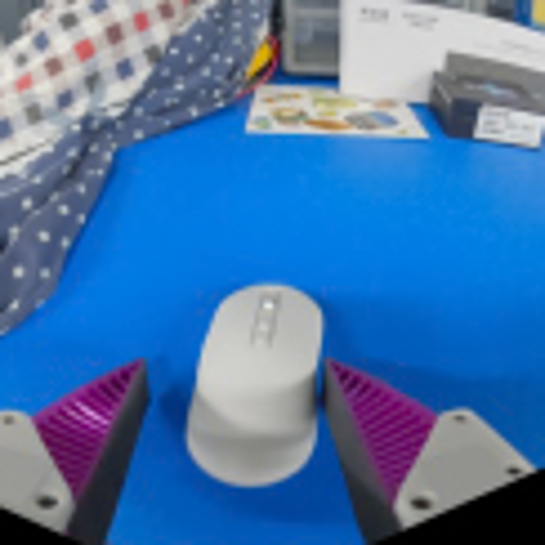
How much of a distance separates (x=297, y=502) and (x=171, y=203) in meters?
0.25

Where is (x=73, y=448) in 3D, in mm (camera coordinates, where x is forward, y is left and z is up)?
(92, 54, -53)

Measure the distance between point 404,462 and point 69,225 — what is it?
10.79 inches

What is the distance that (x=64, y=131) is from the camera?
0.32 metres

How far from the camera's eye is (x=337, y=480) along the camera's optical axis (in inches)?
6.74

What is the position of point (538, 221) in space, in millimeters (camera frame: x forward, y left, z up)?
(304, -255, 36)

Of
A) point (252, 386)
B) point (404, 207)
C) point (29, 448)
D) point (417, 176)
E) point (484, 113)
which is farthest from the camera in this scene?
point (484, 113)

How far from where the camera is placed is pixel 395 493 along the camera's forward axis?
78 millimetres

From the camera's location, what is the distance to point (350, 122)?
16.72 inches

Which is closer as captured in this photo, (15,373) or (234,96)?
(15,373)

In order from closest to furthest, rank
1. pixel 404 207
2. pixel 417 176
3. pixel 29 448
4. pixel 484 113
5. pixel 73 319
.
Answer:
pixel 29 448
pixel 73 319
pixel 404 207
pixel 417 176
pixel 484 113

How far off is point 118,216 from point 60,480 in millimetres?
266

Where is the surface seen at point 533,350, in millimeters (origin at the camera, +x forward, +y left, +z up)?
(214, -177, -60)

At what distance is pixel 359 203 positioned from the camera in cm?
32.1

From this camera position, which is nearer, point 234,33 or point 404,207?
point 404,207

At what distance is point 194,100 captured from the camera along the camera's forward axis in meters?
0.41

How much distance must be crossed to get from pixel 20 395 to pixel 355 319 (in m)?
0.21

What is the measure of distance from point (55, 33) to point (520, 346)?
47.5cm

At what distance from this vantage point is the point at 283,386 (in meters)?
0.18

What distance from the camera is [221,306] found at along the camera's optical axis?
0.754ft

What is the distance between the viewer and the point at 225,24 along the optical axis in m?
0.39

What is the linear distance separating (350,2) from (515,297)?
0.38 meters

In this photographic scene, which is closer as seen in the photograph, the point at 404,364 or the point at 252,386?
the point at 252,386
